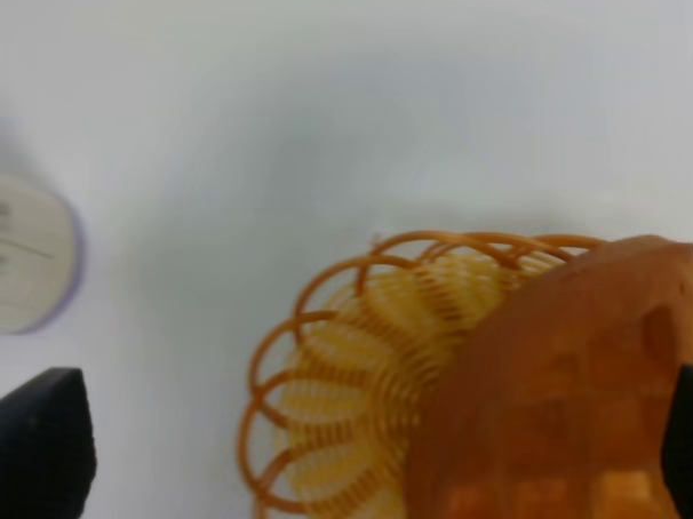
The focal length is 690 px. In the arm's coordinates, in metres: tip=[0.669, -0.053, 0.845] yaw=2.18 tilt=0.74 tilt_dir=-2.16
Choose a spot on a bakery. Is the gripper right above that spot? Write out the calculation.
Bakery: pixel (559, 393)
Where the gripper would land: (461, 435)
Offset right in the image: about 0.025 m
Offset up in the image: about 0.009 m
Image right, in the arm's axes = (cos(yaw), sin(yaw)) = (cos(2.18), sin(2.18)) = (-0.572, 0.820)
Image up, in the arm's axes = (-sin(yaw), cos(yaw)) = (-0.820, -0.572)
Move = offset right * image right + offset up * image up = 0.025 * (-0.572, 0.820) + 0.009 * (-0.820, -0.572) = (-0.022, 0.015) m
Target = tip + move = (0.669, -0.053) + (-0.022, 0.015) = (0.647, -0.038) m
Distance to move = sqrt((-0.022)^2 + 0.015^2) = 0.027 m
Lined up (within 0.02 m)? 0.027 >= 0.02, so no
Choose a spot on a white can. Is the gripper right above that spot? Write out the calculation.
White can: pixel (34, 256)
Where the gripper would land: (461, 435)
Offset right in the image: about -0.179 m
Offset up in the image: about 0.075 m
Image right, in the arm's axes = (cos(yaw), sin(yaw)) = (cos(2.18), sin(2.18)) = (-0.572, 0.820)
Image up, in the arm's axes = (-sin(yaw), cos(yaw)) = (-0.820, -0.572)
Move = offset right * image right + offset up * image up = -0.179 * (-0.572, 0.820) + 0.075 * (-0.820, -0.572) = (0.041, -0.190) m
Target = tip + move = (0.669, -0.053) + (0.041, -0.190) = (0.710, -0.243) m
Distance to move = sqrt(0.041^2 + (-0.190)^2) = 0.194 m
Lined up (within 0.02 m)? 0.194 >= 0.02, so no
